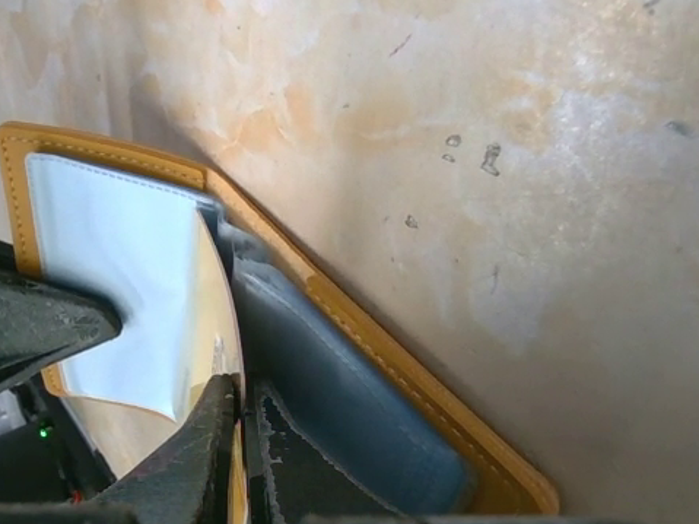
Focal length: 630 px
A straight line from the surface at (533, 10) to the surface at (70, 272) would be fourteen centimetres long.
By my estimate, the surface at (123, 424) is thirty centimetres from the camera.
For the surface at (151, 76) versus the surface at (606, 370), closer to the camera is the surface at (606, 370).
The z-distance from the camera to the surface at (479, 156) is nine centimetres.
For the surface at (199, 283) versus the surface at (533, 10), closer to the camera is the surface at (533, 10).
Relative to the camera, the surface at (70, 272) sits at a depth of seventeen centimetres.
